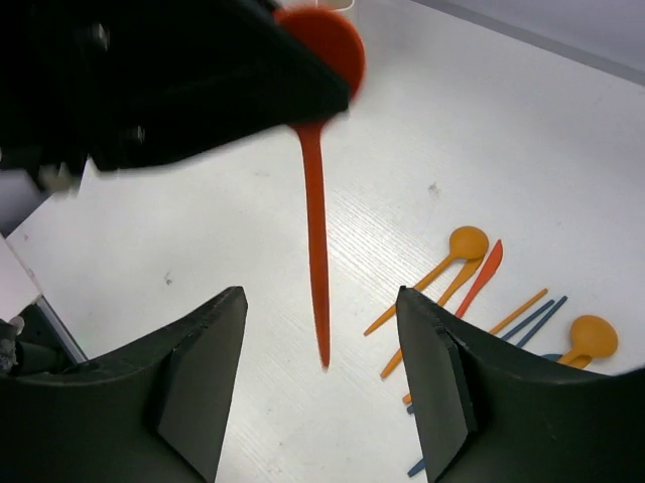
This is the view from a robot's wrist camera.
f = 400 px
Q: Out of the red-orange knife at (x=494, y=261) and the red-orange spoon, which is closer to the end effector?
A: the red-orange spoon
